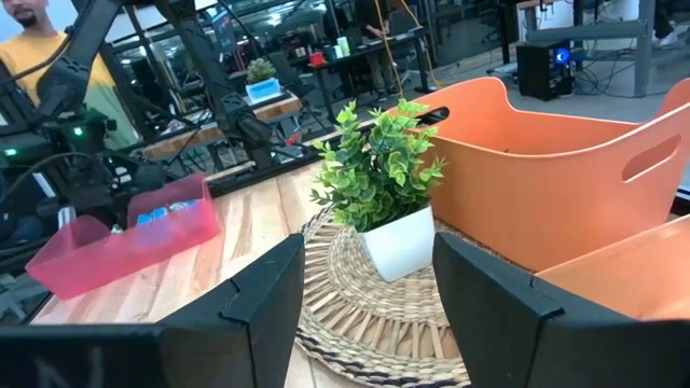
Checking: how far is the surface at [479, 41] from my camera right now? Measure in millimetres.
5054 mm

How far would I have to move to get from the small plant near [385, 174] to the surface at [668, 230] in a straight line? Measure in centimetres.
17.8 cm

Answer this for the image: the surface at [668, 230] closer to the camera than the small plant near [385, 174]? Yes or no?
yes

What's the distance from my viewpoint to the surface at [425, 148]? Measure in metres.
0.284 m

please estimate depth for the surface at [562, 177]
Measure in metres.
0.231 m

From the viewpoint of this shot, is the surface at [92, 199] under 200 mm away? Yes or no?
no

